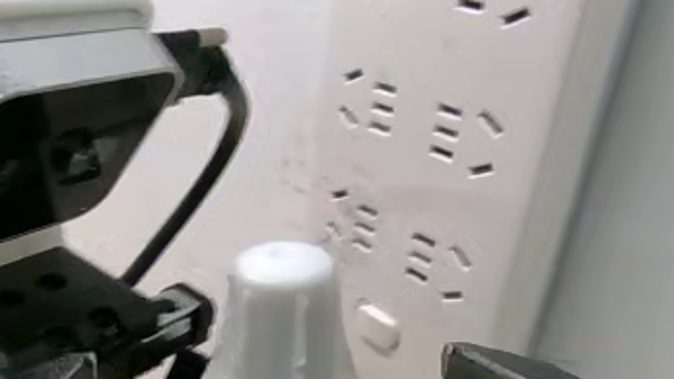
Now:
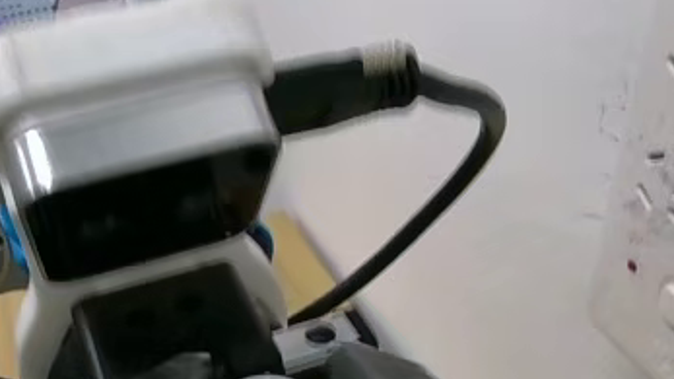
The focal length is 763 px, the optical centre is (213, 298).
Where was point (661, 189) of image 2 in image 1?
[346, 223]
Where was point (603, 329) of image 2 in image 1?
hidden
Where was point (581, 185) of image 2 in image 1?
[274, 232]
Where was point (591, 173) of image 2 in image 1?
[282, 220]
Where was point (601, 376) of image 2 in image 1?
out of view
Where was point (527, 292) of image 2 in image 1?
hidden
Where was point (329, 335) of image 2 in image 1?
moved
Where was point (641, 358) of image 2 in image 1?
hidden
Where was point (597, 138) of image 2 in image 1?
[284, 189]
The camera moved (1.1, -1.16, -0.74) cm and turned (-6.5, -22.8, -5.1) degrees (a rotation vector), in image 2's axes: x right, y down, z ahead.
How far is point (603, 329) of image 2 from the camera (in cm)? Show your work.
Match in image 1: hidden, so can't triangulate
Depth by eye ~ 26.2 cm
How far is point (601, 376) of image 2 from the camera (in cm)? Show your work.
Match in image 1: out of view, so can't triangulate
Depth by eye ~ 31.5 cm
